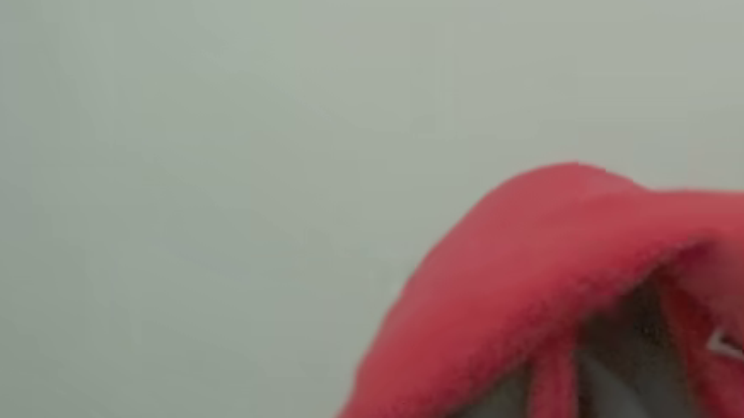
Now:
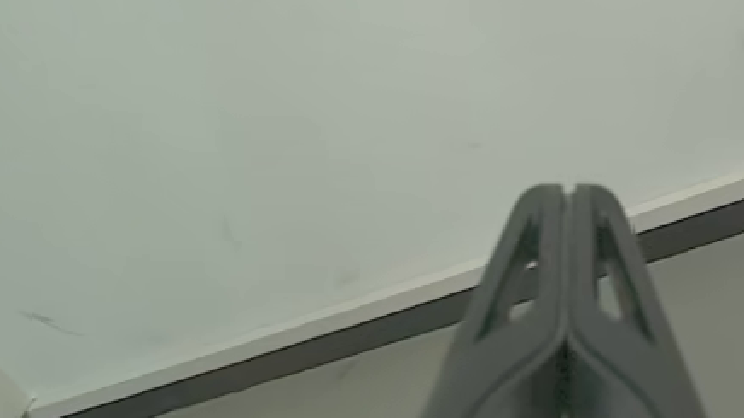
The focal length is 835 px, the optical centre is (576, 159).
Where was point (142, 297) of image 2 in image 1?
out of view
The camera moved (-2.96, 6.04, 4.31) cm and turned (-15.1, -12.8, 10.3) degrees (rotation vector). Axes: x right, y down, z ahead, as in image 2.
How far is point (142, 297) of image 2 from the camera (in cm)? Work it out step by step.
Same point in image 1: out of view, so can't triangulate
Depth by eye ~ 90.2 cm
